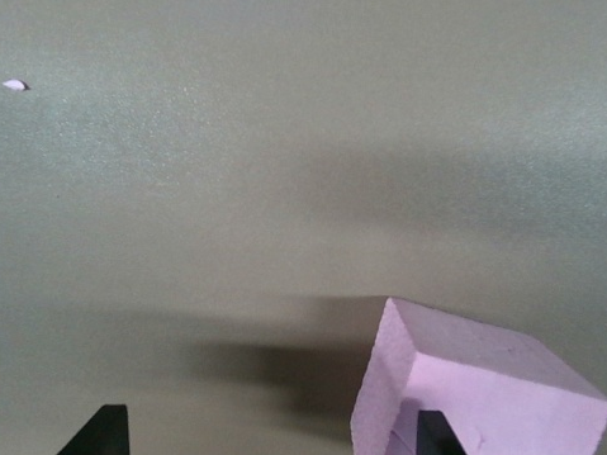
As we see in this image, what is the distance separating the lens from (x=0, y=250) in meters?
0.203

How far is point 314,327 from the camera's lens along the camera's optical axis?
0.673 ft

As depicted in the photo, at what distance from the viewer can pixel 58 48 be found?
19.1 centimetres

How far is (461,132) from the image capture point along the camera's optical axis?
193mm

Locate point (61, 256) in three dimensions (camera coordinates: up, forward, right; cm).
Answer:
(-1.2, 20.3, -10.0)

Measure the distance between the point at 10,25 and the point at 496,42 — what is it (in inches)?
7.28

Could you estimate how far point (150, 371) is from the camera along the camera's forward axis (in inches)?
8.25

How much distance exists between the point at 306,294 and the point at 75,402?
0.371 feet

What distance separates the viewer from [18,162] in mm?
197

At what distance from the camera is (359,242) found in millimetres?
200

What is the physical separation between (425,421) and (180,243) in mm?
117

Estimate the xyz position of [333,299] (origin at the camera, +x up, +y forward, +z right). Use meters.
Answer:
(-0.030, 0.203, 0.013)

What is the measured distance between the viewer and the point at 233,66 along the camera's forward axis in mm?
191

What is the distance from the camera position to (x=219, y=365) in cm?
20.8

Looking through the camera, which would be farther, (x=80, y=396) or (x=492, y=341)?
(x=80, y=396)

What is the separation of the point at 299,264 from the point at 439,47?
100 mm

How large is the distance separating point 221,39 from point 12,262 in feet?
0.412

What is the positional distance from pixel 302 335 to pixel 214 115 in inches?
3.78

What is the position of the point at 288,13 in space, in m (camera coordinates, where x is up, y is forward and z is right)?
(0.080, 0.187, -0.006)

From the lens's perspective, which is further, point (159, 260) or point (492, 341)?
point (159, 260)

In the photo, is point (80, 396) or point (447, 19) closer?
point (447, 19)
